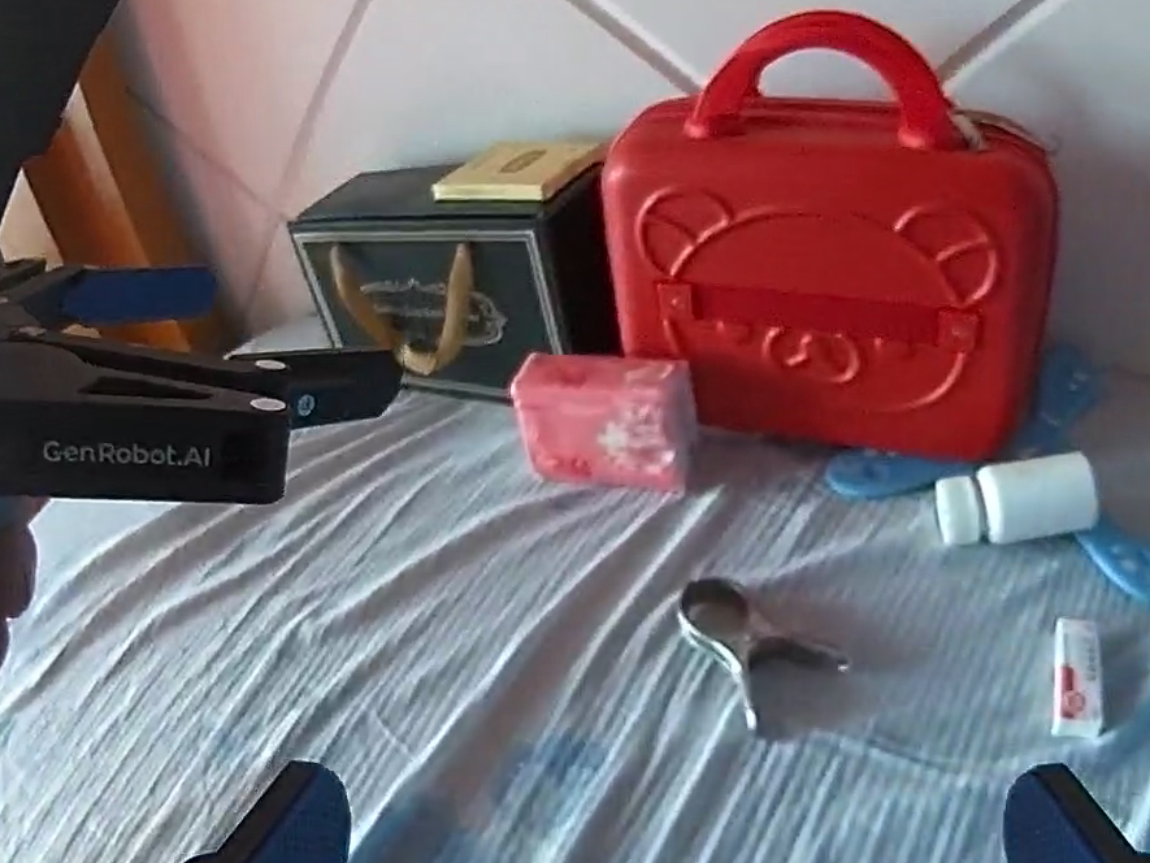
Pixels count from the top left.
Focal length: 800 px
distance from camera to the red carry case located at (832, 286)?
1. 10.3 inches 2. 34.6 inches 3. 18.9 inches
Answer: 3
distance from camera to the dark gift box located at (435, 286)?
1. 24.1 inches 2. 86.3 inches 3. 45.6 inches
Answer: 1
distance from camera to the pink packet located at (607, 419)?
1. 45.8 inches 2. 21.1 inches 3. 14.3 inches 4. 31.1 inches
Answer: 2
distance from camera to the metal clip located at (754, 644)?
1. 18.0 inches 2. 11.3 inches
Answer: 1
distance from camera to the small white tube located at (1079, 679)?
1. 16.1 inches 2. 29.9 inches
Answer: 1
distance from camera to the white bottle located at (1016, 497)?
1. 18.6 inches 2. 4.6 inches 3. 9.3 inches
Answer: 1
